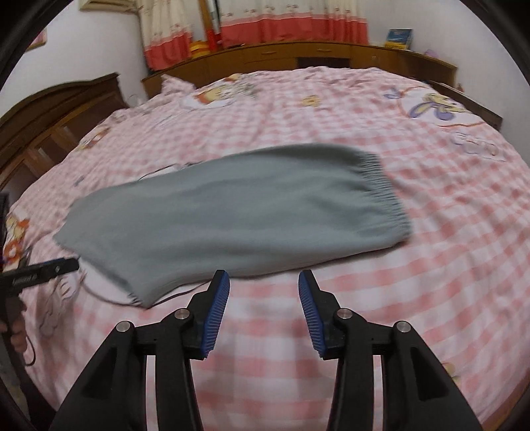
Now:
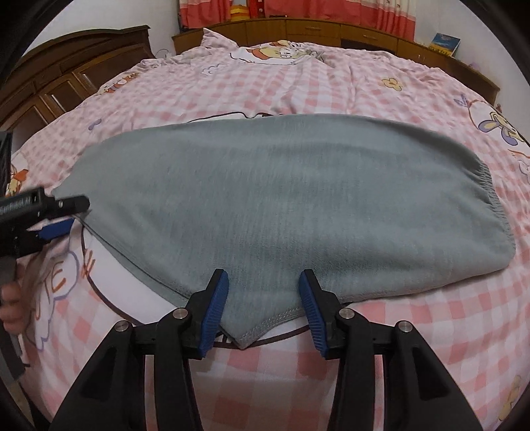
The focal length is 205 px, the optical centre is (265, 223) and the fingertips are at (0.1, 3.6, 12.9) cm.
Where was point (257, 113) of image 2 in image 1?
[185, 163]
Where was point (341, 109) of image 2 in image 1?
[244, 146]
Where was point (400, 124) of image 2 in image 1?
[283, 147]
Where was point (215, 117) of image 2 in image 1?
[157, 171]
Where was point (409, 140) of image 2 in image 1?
[287, 158]
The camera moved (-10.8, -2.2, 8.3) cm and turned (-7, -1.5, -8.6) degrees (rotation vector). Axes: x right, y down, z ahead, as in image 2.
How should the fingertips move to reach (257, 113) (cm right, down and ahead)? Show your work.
Same point in image 1: (185, 163)
Lens distortion: too large to triangulate
Depth by eye: about 25.4 cm
Right of the camera: about -1.1 cm
Down from the camera: about -15.2 cm
From the fingertips = (right, down, depth) - fingertips = (-1.1, -15.2, 25.4) - (0.1, 3.6, 12.9) = (-1.2, -18.8, 12.5) cm
Would the fingertips close on that exact spot? no
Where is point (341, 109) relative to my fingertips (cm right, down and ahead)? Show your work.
Same point in image 1: (244, 146)
Lens distortion: too large to triangulate
Depth by eye: about 23.3 cm
Right of the camera: about 10.4 cm
Down from the camera: about -15.4 cm
From the fingertips = (right, down, depth) - fingertips = (10.4, -15.4, 23.3) - (0.1, 3.6, 12.9) = (10.3, -19.0, 10.4) cm
Would the fingertips close on that exact spot? no
